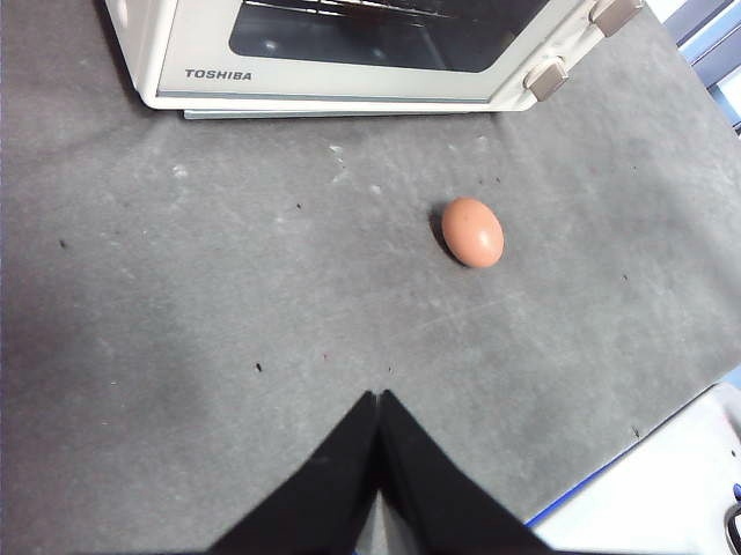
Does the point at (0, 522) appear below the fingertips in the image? Yes.
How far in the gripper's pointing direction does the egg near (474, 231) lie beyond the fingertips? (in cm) Approximately 29.2 centimeters.
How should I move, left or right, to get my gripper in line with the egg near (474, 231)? Right.
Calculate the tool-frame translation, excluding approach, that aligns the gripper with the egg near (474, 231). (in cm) 7.3 centimeters right; 3.8 centimeters down.
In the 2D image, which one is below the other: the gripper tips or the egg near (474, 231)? The gripper tips.
